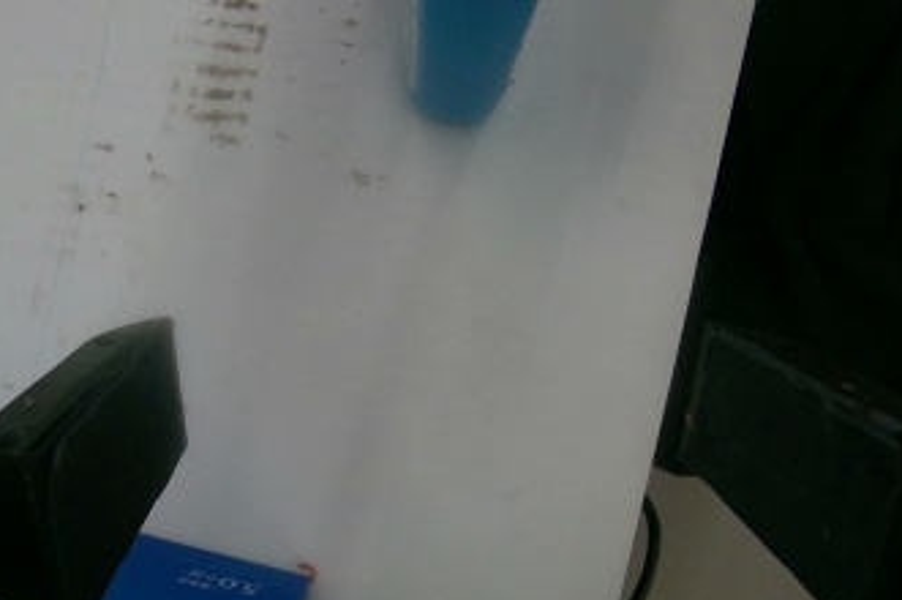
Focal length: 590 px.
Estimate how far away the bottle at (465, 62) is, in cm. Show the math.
True size: about 3.8 cm
Opposite edges: (414, 59), (512, 65)
Size in pixels = sqrt((512 - 414)^2 + (65 - 59)^2) = 98 px
Depth = focal length * true size / size in pixels = 590 * 3.8 / 98 = 22.9 cm
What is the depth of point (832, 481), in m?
0.068
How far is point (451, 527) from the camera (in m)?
0.278
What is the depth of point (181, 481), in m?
0.282
